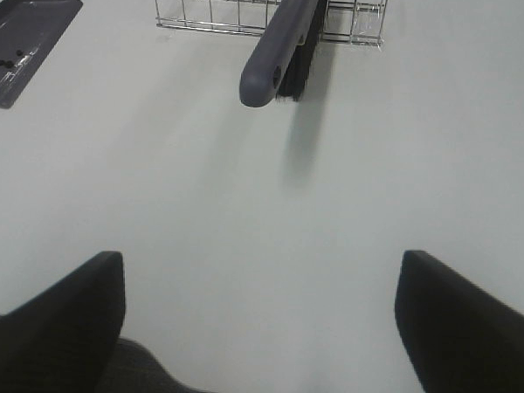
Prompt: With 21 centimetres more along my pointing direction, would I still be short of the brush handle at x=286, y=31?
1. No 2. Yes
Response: 2.

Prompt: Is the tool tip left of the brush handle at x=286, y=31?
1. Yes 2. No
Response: 1.

